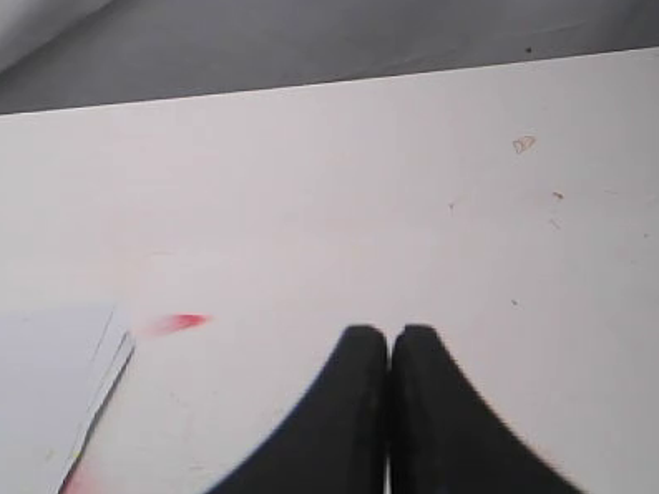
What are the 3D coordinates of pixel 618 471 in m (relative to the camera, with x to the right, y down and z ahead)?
(0.115, 0.089, 0.328)

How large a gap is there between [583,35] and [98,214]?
623 mm

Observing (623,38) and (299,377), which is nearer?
(299,377)

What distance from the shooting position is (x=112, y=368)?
0.426 metres

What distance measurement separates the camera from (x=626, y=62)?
61.6 cm

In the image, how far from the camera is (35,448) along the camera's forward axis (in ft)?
1.279

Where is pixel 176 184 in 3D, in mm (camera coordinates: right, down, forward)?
(-104, -43, 565)

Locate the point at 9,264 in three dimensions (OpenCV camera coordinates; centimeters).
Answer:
(-19.5, 1.0, 51.8)

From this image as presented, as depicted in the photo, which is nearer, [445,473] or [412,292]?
[445,473]

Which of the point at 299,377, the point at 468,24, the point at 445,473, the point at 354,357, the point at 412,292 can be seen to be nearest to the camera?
the point at 445,473

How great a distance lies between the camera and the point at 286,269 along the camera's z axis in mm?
470

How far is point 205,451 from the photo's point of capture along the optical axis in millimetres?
373

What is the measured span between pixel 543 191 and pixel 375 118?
15.6cm

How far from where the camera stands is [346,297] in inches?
17.38

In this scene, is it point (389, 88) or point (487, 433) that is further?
point (389, 88)

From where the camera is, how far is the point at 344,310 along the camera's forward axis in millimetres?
433

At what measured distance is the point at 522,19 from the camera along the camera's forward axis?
36.03 inches

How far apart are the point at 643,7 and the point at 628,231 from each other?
55.3cm

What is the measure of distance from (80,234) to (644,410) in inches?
13.95

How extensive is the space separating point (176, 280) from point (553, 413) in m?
0.227

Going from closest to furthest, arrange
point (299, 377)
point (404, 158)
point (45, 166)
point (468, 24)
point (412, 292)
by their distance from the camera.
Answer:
point (299, 377) < point (412, 292) < point (404, 158) < point (45, 166) < point (468, 24)

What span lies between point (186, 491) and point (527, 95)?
0.383 m

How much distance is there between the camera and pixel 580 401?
0.359 m
